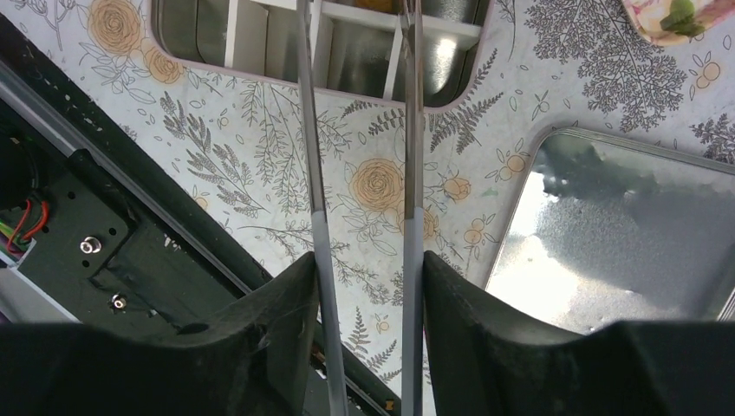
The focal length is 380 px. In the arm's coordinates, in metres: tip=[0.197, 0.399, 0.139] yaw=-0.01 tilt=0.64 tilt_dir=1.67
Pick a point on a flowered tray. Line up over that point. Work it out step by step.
Flowered tray: pixel (669, 21)
Going straight down, the gripper lands at: (385, 195)
Gap right in the picture ≈ 0.177 m
Gap up in the picture ≈ 0.114 m
Picture right, in the arm's axes = (cos(yaw), sin(yaw)) = (cos(-0.01), sin(-0.01)) = (1.000, -0.010)
Picture up, in the arm's axes = (-sin(yaw), cos(yaw)) = (0.010, 1.000)
Move = gap right · picture right + gap up · picture up = 0.177 · (1.000, -0.010) + 0.114 · (0.010, 1.000) = (0.178, 0.112) m
New position = tip + move = (0.197, 0.399) + (0.178, 0.112) = (0.375, 0.511) m
Distance to move = √(0.178² + 0.112²) = 0.210 m
Already lined up (within 0.02 m)? 0.210 ≥ 0.02, so no
